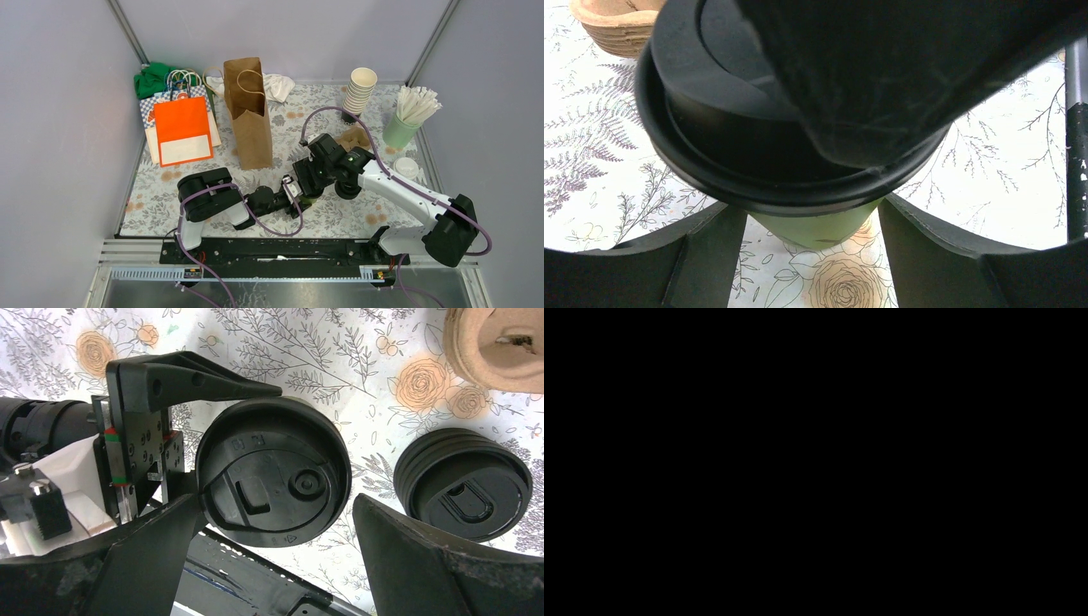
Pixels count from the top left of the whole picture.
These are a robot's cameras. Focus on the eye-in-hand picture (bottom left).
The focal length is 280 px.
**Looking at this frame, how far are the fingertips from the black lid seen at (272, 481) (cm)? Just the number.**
1.3

